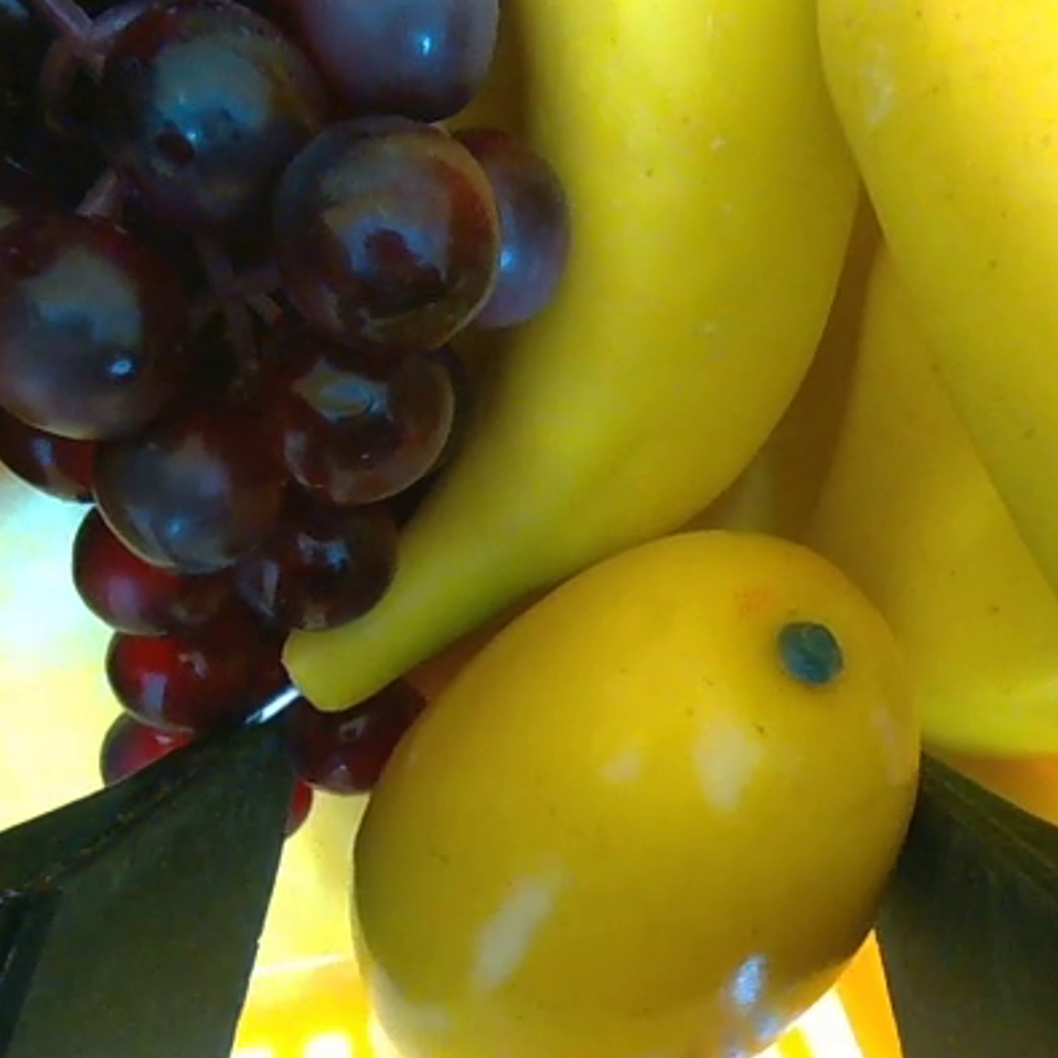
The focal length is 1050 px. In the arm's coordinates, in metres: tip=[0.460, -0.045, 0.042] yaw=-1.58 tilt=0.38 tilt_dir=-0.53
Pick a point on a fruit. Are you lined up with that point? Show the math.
Fruit: at (628, 839)
Where the gripper would land: (565, 736)
Gap right in the image: about -0.001 m
Gap up in the image: about 0.020 m (measured parallel to the ground, though from here the point appears below the landing spot)
Image right, in the arm's axes = (cos(yaw), sin(yaw)) = (cos(-1.58), sin(-1.58)) = (-0.009, -1.000)
Image up, in the arm's axes = (-sin(yaw), cos(yaw)) = (1.000, -0.009)
Move = gap right * image right + gap up * image up = -0.001 * (-0.009, -1.000) + 0.020 * (1.000, -0.009) = (0.020, 0.001) m
Target = tip + move = (0.460, -0.045) + (0.020, 0.001) = (0.480, -0.044) m
Distance to move = sqrt(0.020^2 + 0.001^2) = 0.02002 m
Lined up (within 0.02 m)? 0.02002 >= 0.02, so no
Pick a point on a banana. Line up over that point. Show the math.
Banana: at (676, 108)
Where the gripper would land: (565, 736)
Gap right in the image: about 0.005 m
Gap up in the image: about 0.083 m
Image right, in the arm's axes = (cos(yaw), sin(yaw)) = (cos(-1.58), sin(-1.58)) = (-0.009, -1.000)
Image up, in the arm's axes = (-sin(yaw), cos(yaw)) = (1.000, -0.009)
Move = gap right * image right + gap up * image up = 0.005 * (-0.009, -1.000) + 0.083 * (1.000, -0.009) = (0.083, -0.006) m
Target = tip + move = (0.460, -0.045) + (0.083, -0.006) = (0.543, -0.051) m
Distance to move = sqrt(0.083^2 + (-0.006)^2) = 0.083 m
Lined up before moving (within 0.02 m)? 0.083 >= 0.02, so no
